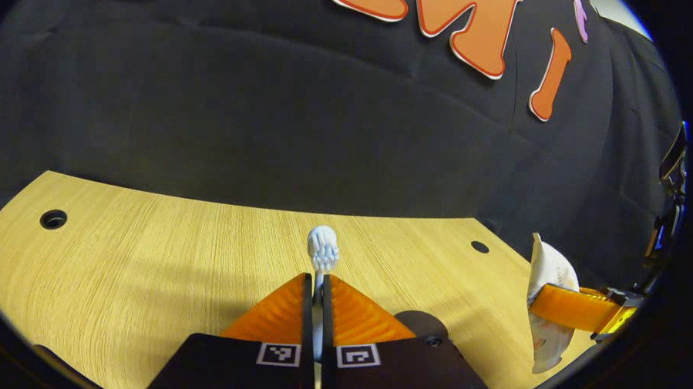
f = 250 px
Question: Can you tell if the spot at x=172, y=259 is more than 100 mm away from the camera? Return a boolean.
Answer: True

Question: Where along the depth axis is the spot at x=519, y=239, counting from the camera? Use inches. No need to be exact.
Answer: Approx. 30 in

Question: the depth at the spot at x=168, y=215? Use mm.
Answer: Approx. 315 mm

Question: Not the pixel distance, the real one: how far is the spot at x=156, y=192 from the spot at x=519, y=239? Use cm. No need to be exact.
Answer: Approx. 110 cm

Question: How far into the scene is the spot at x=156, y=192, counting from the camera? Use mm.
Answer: Approx. 335 mm

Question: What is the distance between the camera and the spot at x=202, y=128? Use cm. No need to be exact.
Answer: Approx. 30 cm

